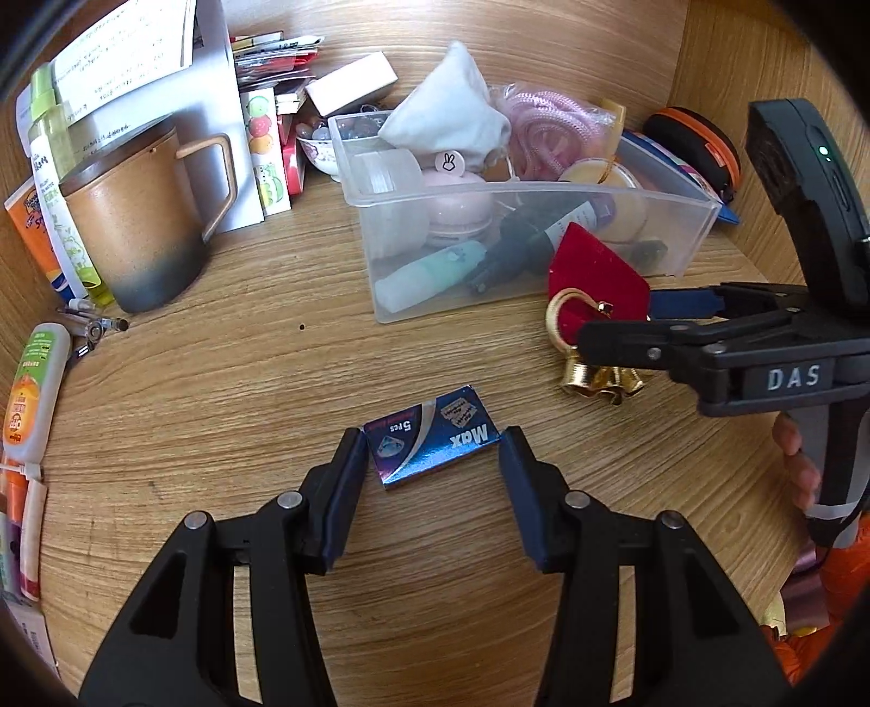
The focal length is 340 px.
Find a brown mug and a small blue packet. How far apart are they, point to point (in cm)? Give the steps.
Brown mug: at (158, 239), depth ≈ 14.0 cm
Small blue packet: at (415, 440), depth ≈ 12.3 cm
Difference in the image plane ≈ 18.8 cm
Depth difference = 14.0 − 12.3 = 1.7 cm
Total distance = √(difference in the image plane² + depth difference²) = √(18.8² + 1.7²) = 18.9 cm
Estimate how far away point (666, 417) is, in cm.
14.3
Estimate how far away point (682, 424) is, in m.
0.14
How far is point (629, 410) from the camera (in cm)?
14.6
